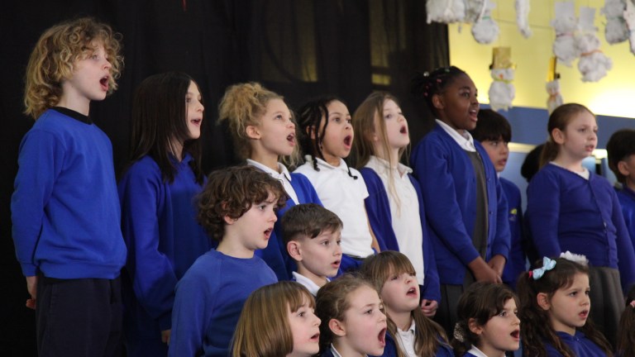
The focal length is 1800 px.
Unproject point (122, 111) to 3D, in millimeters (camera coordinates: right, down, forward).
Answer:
(-842, -292, 7797)

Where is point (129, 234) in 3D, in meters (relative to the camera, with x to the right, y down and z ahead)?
(-0.68, 0.20, 6.48)

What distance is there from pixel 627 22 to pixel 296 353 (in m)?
4.88

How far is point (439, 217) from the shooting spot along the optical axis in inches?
323

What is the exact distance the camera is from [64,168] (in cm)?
599

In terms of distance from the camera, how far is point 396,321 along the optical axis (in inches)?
281

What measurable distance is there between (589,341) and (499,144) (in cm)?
192

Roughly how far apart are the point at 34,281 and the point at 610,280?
13.0ft

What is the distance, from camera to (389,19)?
32.5ft

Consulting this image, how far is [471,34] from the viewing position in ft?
35.4

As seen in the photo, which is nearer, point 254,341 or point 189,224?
point 254,341

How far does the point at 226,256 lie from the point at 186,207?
2.33 ft

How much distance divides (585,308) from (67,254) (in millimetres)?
3154

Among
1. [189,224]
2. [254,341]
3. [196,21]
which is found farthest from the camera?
[196,21]

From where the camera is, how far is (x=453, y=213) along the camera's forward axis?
818 centimetres

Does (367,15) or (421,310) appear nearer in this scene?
(421,310)

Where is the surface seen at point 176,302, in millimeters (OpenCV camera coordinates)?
(-453, 397, 5789)

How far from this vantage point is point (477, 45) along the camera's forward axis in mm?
11279

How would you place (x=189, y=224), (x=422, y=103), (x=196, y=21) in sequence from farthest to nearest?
1. (x=422, y=103)
2. (x=196, y=21)
3. (x=189, y=224)

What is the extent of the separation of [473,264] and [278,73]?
56.9 inches

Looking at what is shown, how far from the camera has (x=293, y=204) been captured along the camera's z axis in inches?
280

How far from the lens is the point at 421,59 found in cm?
1014

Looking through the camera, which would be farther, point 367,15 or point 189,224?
point 367,15
